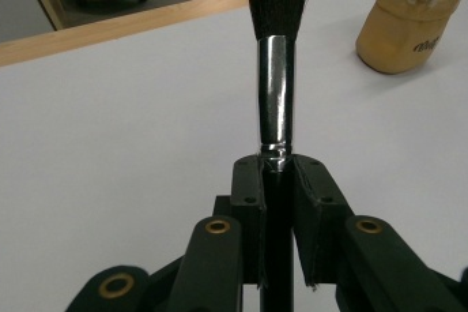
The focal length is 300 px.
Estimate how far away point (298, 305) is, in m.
0.183
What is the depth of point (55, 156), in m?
0.253
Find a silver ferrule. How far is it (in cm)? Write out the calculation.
Location: (275, 45)
Opposite edges: (276, 36), (276, 170)
Apparent size = 170 − 36 = 134 px
True size ≈ 4.0 cm
Distance from the camera = focal length × true size ÷ apparent size = 300 × 4.0 ÷ 134 = 9.0 cm
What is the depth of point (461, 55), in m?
0.344
